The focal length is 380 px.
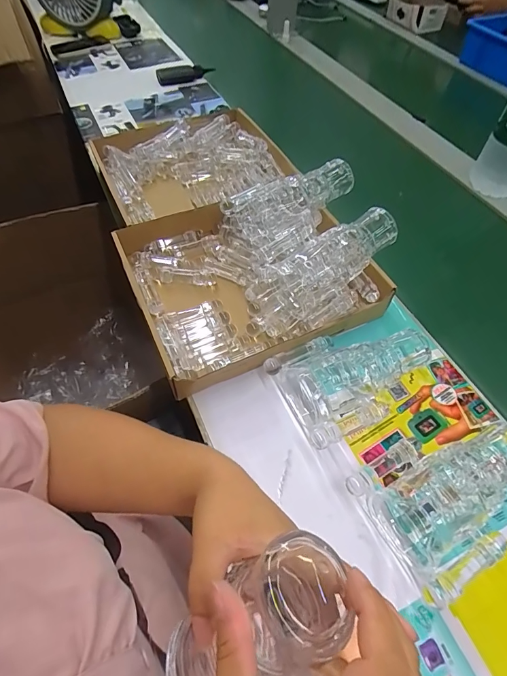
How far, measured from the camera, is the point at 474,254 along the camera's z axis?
2.430 ft

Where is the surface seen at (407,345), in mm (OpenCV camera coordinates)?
(190, 9, 468)

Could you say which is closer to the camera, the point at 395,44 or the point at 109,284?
the point at 109,284

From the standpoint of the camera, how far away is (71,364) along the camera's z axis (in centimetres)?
108.3

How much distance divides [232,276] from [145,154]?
0.330 metres

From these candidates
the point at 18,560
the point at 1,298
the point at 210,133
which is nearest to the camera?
the point at 18,560

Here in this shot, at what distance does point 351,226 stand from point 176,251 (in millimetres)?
264

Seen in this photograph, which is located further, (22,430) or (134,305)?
(134,305)

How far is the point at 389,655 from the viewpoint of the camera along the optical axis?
15.0 centimetres

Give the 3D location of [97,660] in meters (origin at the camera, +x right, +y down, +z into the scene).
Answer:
(-0.094, 0.195, 0.230)

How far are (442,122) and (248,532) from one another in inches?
60.08

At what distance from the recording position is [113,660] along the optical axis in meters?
0.238

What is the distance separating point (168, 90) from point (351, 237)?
29.65 inches

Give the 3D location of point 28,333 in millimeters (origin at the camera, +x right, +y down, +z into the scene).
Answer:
(-610, -12, 1031)

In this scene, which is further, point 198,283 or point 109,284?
point 109,284

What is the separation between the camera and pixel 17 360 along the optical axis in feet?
3.378

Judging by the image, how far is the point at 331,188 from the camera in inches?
21.83

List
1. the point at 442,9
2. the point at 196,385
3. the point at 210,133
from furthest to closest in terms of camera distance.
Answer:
1. the point at 442,9
2. the point at 210,133
3. the point at 196,385

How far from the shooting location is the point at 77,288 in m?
1.022

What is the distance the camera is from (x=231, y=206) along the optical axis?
556 mm

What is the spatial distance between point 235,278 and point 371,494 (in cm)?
33.8

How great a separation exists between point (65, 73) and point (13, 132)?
0.905 ft

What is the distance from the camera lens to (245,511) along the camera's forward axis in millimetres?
254
